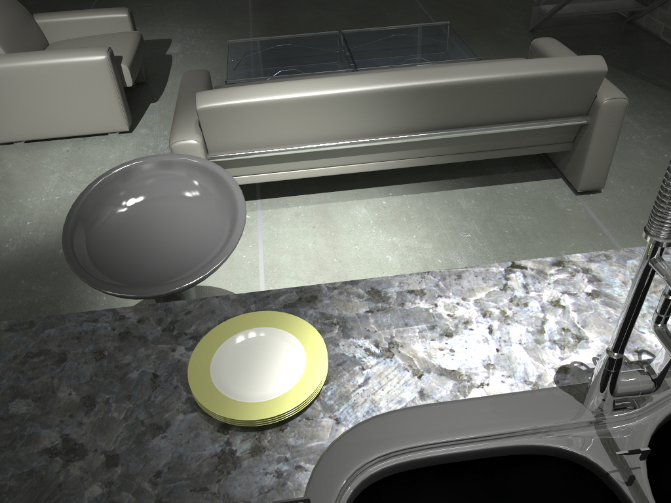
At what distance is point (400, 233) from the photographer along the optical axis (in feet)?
9.16

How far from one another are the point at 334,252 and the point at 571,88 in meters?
1.29

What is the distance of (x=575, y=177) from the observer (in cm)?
294

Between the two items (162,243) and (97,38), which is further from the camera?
(97,38)

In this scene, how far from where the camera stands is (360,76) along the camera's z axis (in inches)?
97.9

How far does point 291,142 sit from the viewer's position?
265 centimetres

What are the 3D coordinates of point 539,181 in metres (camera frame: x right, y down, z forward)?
(1.09, -0.38, 3.10)

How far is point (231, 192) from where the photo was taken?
1514 millimetres

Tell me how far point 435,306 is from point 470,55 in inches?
126

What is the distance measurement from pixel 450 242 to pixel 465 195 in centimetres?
41

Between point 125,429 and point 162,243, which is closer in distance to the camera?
point 125,429

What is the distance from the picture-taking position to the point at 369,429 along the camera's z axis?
32.7 inches

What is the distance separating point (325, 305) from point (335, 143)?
67.8 inches

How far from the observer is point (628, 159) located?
10.6 ft

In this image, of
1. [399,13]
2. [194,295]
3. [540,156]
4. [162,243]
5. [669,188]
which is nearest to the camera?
[669,188]

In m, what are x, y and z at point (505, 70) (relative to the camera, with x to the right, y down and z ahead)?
(0.73, -0.78, 2.51)

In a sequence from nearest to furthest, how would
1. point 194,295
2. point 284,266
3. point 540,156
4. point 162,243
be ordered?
point 162,243
point 194,295
point 284,266
point 540,156

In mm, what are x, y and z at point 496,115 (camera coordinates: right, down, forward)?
(743, -628, 2684)

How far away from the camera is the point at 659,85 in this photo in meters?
3.95

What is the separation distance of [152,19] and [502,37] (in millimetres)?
3254

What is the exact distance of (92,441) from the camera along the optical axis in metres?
0.84

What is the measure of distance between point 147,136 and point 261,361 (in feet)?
10.2

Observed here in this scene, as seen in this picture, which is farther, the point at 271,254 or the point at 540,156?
the point at 540,156
